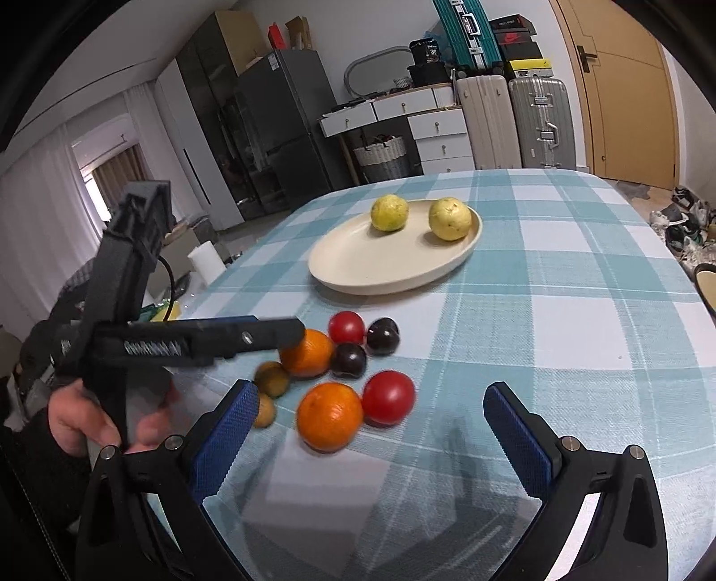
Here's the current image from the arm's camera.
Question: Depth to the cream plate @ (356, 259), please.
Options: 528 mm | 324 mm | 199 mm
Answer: 324 mm

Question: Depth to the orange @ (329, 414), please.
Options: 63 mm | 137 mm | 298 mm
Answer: 137 mm

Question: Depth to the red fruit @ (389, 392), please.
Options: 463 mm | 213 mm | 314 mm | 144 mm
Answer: 144 mm

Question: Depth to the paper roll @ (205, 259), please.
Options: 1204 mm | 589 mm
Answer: 589 mm

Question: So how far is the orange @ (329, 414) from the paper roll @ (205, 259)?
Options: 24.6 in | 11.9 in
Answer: 24.6 in

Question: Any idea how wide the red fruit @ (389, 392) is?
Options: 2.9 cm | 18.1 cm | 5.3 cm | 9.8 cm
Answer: 2.9 cm

